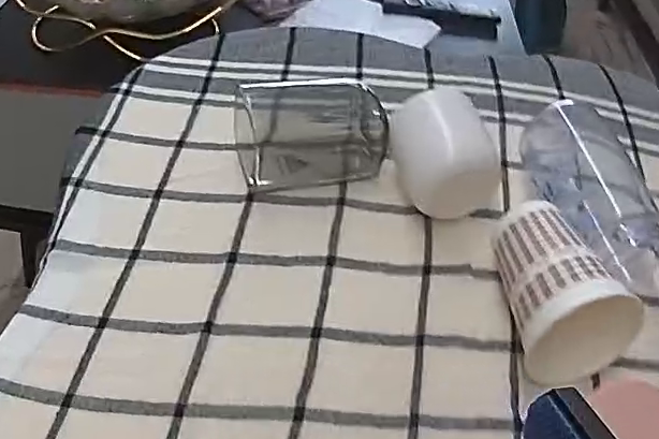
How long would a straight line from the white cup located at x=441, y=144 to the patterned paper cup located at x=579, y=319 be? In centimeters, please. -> 14.4 centimeters
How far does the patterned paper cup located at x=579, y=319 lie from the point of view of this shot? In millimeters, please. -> 310 millimeters
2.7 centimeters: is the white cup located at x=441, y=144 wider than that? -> yes
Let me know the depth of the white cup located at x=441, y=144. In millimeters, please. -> 404 millimeters
